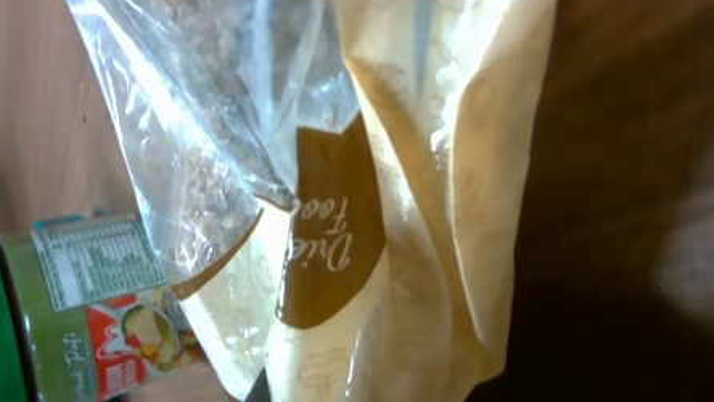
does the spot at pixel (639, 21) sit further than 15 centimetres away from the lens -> no
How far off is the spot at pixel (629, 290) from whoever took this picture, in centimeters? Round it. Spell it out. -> seven centimetres
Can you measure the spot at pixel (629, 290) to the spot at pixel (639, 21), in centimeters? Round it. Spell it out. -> four centimetres
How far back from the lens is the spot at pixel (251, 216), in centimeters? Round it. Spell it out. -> fifteen centimetres
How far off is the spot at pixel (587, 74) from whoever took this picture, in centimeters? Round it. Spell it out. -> seven centimetres
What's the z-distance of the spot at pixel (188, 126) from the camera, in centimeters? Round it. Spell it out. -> seventeen centimetres
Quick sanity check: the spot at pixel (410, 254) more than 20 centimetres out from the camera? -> no
